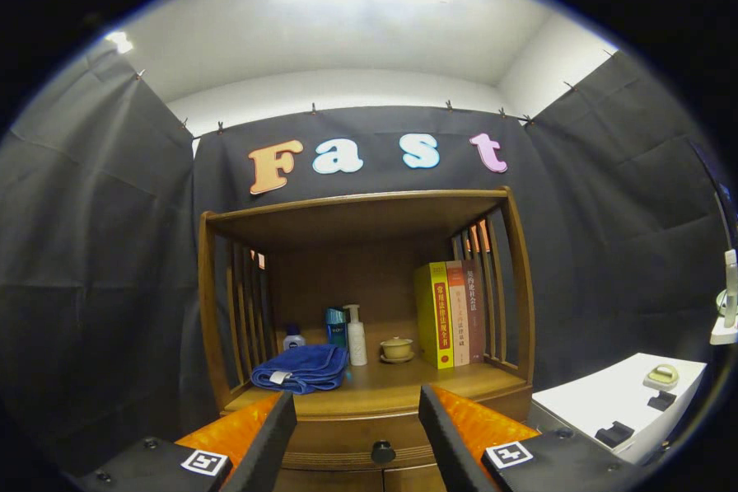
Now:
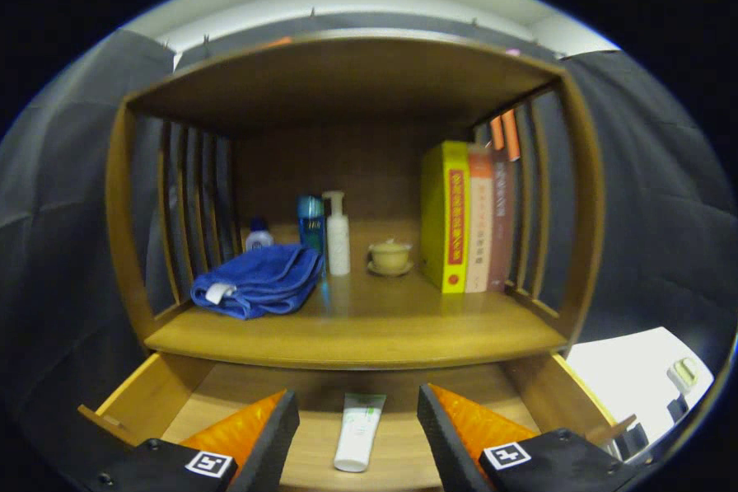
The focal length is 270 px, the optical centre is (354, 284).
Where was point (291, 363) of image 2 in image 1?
[348, 416]
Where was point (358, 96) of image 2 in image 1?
[368, 231]
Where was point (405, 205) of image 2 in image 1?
[404, 309]
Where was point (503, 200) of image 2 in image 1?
[474, 299]
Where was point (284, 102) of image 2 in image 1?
[317, 236]
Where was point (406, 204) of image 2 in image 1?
[405, 308]
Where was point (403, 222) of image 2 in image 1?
[404, 322]
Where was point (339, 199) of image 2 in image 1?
[356, 309]
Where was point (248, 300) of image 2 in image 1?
[305, 381]
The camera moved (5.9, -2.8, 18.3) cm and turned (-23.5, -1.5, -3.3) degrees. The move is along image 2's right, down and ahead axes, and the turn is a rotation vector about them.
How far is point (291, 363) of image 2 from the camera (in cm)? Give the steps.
In image 1: (348, 416)
Lens distortion: too large to triangulate
Depth ≈ 26.9 cm
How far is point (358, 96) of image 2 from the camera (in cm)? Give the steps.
In image 1: (368, 231)
Lens distortion: too large to triangulate
Depth ≈ 34.1 cm
